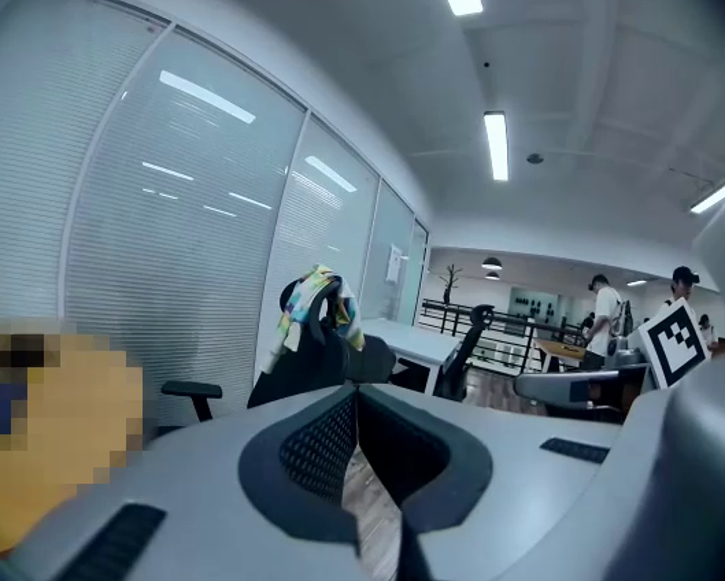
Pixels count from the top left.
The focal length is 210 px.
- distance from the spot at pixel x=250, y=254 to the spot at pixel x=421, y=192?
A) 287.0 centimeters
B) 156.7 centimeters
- A)
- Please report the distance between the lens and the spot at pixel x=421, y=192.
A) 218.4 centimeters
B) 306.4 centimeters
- B)
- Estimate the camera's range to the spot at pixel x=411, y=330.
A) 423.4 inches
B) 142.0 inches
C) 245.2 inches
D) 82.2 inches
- D)
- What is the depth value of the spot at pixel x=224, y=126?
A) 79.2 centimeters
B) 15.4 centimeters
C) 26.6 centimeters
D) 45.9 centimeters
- A)
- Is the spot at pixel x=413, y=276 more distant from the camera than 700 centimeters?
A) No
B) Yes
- A)
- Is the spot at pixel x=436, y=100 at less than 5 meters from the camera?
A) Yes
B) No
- A)
